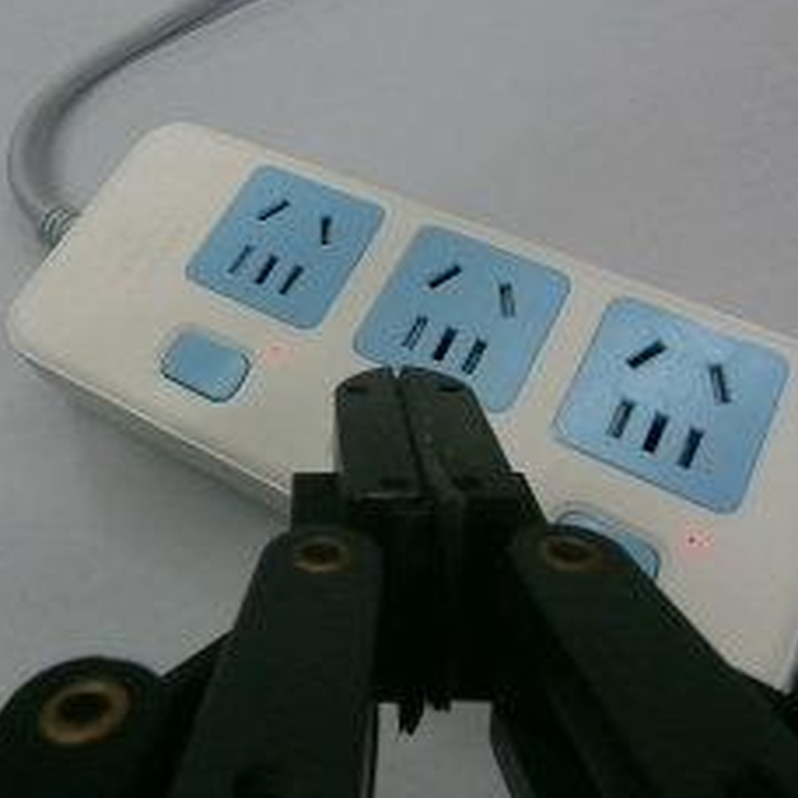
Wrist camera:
### Before I do anything, I need to know how wide the blue switch @ (204, 365) is. Roughly is fine.
Approximately 12 millimeters.

### The blue switch @ (204, 365) from the power strip @ (246, 278), distance? Roughly is fine.
Just about 22 millimeters.

### If I'm looking through this camera, how far away is the power strip @ (246, 278)? Roughly is fine.
The camera is 163 millimeters from the power strip @ (246, 278).

